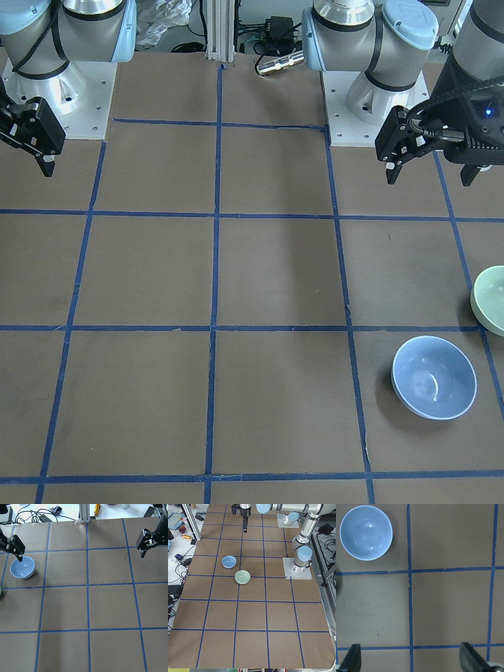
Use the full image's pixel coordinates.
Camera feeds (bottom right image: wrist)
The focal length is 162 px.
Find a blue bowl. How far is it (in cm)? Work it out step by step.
Location: (366, 532)
Edge pixels: (339, 532), (392, 532)
Apparent size = 392 - 339 = 53 px
Actual size ~ 13.5 cm
Distance from the camera = focal length * actual size / apparent size = 162 * 13.5 / 53 = 41.3 cm
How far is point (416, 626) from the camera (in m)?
0.50
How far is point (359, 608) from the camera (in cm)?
49.6
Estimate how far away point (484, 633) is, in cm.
49.7
